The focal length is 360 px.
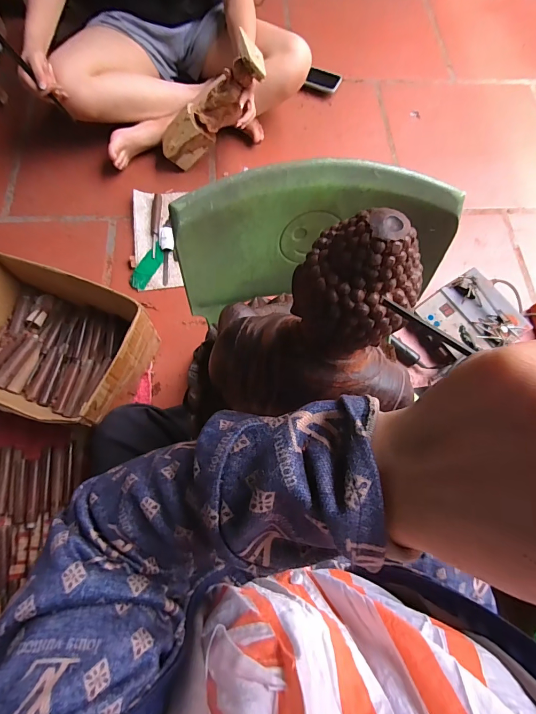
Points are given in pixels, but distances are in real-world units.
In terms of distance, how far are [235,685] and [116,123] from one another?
3.447ft

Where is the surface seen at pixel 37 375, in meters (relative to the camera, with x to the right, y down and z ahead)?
(-0.445, 0.036, 0.705)

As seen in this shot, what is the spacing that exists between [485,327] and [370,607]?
65.3cm

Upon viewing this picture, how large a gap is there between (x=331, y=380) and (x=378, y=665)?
0.18 m

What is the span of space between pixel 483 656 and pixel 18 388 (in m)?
0.79

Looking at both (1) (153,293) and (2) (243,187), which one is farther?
(1) (153,293)

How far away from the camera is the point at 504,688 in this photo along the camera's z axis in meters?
0.21

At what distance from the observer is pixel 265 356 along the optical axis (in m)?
0.20

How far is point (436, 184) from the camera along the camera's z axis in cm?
34.5

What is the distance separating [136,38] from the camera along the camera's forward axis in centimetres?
90.0

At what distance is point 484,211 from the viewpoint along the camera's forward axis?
0.93 metres

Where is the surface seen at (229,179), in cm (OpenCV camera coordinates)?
(-3.5, -16.0, 32.9)

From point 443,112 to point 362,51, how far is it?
33.8cm

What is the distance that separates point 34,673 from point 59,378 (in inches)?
25.25

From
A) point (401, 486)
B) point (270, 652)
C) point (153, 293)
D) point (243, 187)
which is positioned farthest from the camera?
point (153, 293)

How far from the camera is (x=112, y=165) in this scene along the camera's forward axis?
0.90 metres

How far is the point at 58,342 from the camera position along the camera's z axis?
73.9 centimetres

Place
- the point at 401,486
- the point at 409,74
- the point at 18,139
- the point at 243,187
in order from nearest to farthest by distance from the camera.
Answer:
the point at 401,486
the point at 243,187
the point at 18,139
the point at 409,74

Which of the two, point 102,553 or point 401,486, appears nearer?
point 401,486

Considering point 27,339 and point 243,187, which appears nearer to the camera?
point 243,187

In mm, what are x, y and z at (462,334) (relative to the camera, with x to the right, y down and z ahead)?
(384, -45, 720)

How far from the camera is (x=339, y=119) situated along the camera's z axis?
1010 mm

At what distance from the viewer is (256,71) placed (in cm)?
74.2
